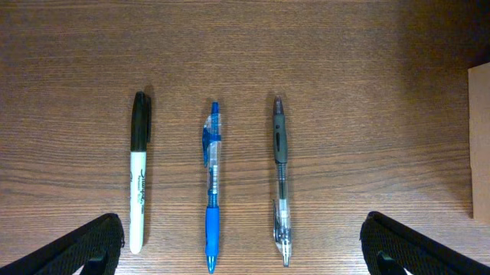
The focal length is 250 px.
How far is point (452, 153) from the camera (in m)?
0.216
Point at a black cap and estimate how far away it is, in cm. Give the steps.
Pixel: (142, 105)
Opposite edges: (140, 151), (142, 92)
Apparent size = √((142 - 140)² + (151 - 92)²) = 59 px
Real size ≈ 5.0 cm
Depth = focal length · real size / apparent size = 250 · 5.0 / 59 = 21.2 cm
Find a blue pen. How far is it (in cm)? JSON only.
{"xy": [211, 131], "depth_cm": 20.8}
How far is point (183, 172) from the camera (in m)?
0.216
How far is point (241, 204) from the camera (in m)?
0.215
